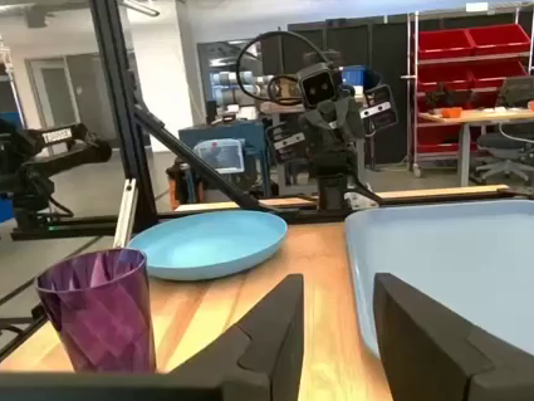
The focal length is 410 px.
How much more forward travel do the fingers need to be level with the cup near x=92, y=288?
6.9in
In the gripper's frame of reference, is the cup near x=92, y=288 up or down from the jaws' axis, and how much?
4.1in down
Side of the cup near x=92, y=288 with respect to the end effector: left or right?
left
